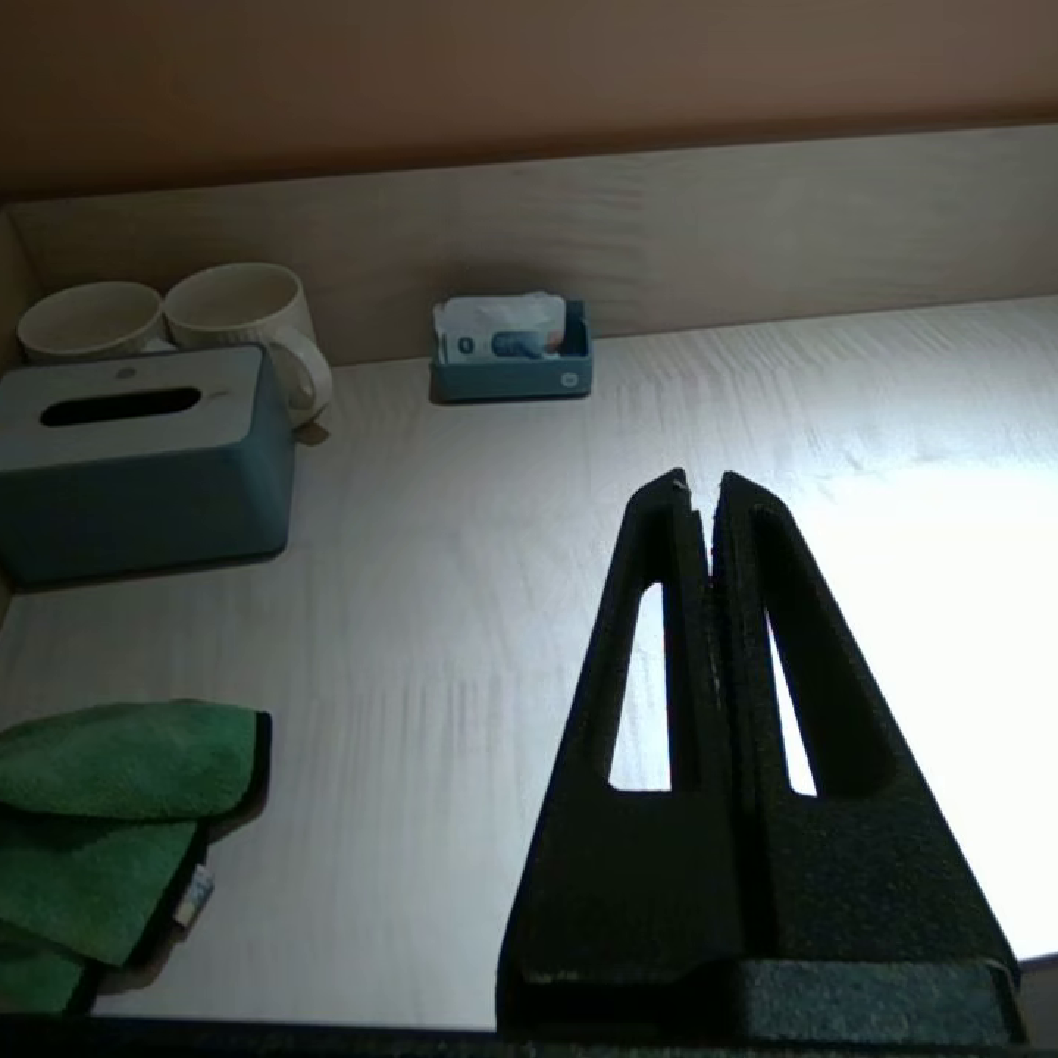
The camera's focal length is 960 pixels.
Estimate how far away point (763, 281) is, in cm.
76.1
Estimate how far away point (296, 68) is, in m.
0.61
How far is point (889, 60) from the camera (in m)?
0.68
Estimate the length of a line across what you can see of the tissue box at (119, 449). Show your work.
Real span ≈ 13.1 cm
Edges: (109, 360), (135, 575)
Span in the image = √((135 - 109)² + (575 - 360)²) = 217 px
